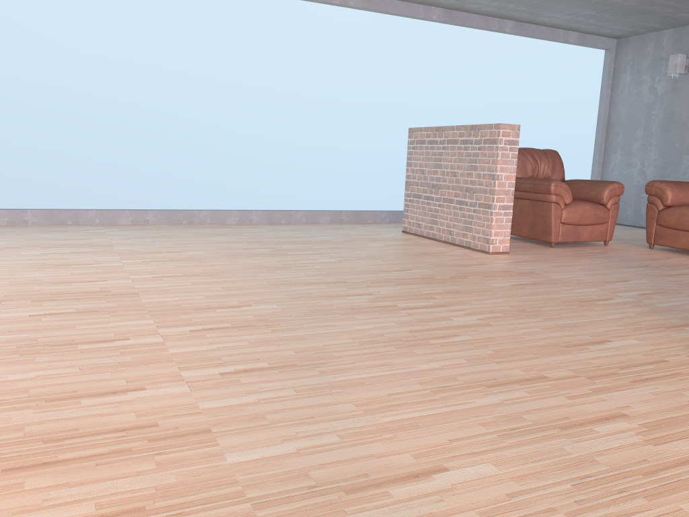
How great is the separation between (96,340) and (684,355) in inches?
92.0

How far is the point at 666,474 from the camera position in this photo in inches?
57.5

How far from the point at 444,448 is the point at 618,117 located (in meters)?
7.73

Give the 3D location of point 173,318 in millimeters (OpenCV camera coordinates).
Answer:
(-748, 264, 2618)

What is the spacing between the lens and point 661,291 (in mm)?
3721

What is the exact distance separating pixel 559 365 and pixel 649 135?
21.4 feet

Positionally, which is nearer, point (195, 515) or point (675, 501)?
point (195, 515)

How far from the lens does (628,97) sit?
790cm

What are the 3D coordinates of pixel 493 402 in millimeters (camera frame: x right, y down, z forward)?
(463, 448, 1853)

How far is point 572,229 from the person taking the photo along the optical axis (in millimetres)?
5550

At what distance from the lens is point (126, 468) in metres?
1.38

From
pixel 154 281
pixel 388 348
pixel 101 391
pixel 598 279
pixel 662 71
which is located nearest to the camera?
pixel 101 391

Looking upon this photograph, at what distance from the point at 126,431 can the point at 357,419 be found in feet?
2.04

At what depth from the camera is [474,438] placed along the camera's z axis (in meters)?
1.61

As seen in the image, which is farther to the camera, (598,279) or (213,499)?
(598,279)

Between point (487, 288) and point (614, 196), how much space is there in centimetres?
289

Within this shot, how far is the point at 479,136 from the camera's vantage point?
196 inches

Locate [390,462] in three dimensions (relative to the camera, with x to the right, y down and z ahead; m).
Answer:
(0.11, 0.50, 1.46)

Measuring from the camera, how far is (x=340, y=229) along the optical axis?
241 inches

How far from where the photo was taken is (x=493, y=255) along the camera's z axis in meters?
4.87

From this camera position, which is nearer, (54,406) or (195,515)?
(195,515)

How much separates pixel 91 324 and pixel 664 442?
2123 millimetres

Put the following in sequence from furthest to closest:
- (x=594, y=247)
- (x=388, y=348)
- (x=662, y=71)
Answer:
(x=662, y=71) → (x=594, y=247) → (x=388, y=348)
